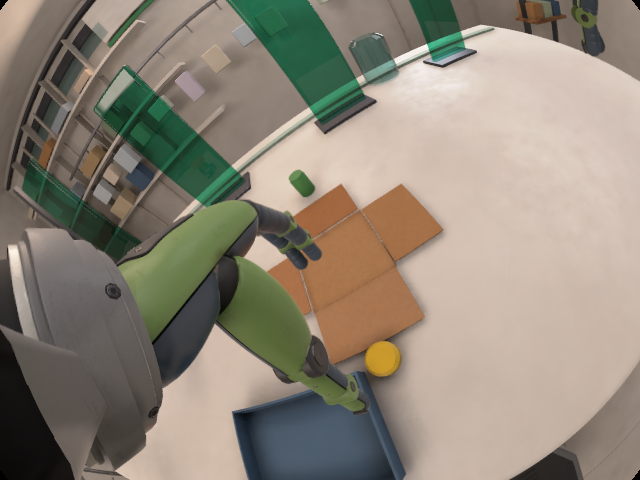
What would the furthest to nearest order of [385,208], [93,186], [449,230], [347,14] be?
[93,186] > [347,14] > [385,208] > [449,230]

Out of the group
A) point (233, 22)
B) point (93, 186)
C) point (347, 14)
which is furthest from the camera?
point (93, 186)

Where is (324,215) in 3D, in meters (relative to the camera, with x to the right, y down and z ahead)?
(0.008, -0.045, 0.436)

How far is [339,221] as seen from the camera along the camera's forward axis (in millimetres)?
417

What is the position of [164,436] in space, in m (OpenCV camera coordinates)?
(-0.382, 0.482, 0.348)

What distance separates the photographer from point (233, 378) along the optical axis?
0.354 meters

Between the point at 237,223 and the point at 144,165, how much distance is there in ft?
8.757

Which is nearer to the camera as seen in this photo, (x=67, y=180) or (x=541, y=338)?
(x=541, y=338)

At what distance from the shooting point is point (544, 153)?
25.5 centimetres

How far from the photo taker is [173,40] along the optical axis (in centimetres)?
129.8

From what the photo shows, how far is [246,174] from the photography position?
71.0 centimetres

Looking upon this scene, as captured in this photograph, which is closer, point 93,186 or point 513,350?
point 513,350

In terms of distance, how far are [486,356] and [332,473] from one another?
23.8 centimetres

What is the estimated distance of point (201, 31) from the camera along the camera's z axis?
134.2 centimetres

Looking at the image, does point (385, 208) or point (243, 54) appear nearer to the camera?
point (385, 208)

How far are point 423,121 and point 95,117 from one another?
289.9cm

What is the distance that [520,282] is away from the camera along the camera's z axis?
0.700ft

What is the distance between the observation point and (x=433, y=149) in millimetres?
388

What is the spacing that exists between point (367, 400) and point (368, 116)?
61.0 centimetres

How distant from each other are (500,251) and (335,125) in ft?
1.698

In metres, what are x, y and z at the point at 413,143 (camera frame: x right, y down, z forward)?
(0.187, -0.193, 0.422)

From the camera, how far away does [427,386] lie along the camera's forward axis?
217 millimetres

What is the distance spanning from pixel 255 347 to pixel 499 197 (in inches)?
14.38
